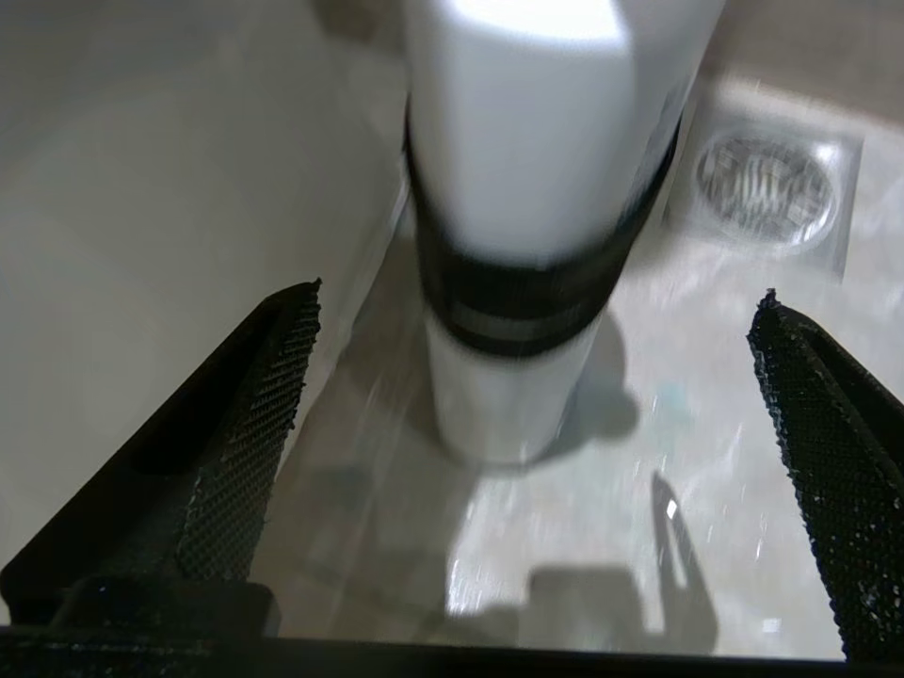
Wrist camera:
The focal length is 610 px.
Operator: As the camera sees it, on which side, right or left, is the white bottle at (552, 78) free to be touched without a sideways swipe also catching the round floor drain?
A. left
B. right
Robot: A. left
Operator: If the gripper always grabs whichever remaining object is closest to the camera, would it grab the white bottle at (552, 78) earlier than the round floor drain?
A. yes
B. no
Robot: A. yes
Operator: Which side of the round floor drain would I tap, left or right as seen in the image, to move it farther from the white bottle at (552, 78)?
A. left
B. right
Robot: A. left
Operator: If the camera's view of one object were obstructed by the other after lining them up, which would be getting obstructed, the round floor drain or the white bottle at (552, 78)?
A. the round floor drain
B. the white bottle
Robot: A. the round floor drain
